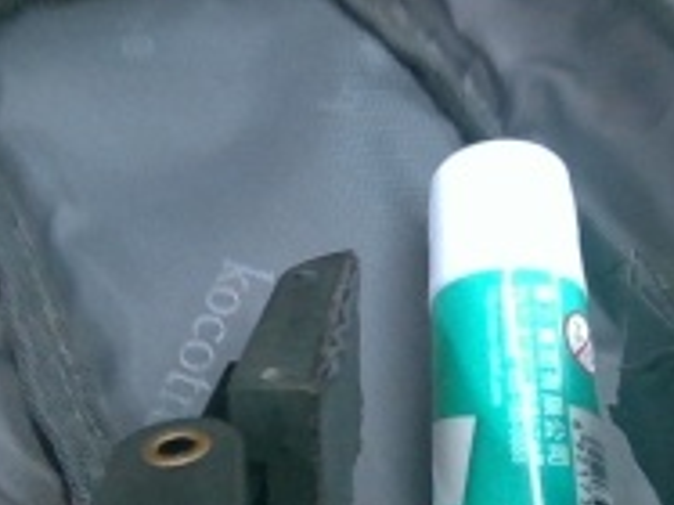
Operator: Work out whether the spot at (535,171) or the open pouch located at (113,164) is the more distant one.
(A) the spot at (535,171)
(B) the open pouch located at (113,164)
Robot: B
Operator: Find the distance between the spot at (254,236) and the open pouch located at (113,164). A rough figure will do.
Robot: 0.03 metres.
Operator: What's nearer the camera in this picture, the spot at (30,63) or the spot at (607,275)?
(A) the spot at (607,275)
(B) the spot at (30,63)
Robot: A
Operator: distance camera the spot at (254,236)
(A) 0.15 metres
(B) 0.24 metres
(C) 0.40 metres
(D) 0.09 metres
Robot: A
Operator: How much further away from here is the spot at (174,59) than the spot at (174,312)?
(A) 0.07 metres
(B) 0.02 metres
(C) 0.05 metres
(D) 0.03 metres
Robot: D
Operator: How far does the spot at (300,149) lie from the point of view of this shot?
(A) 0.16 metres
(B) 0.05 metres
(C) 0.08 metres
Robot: A
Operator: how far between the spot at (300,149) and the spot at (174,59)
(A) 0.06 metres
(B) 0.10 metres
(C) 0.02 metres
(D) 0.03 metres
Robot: D
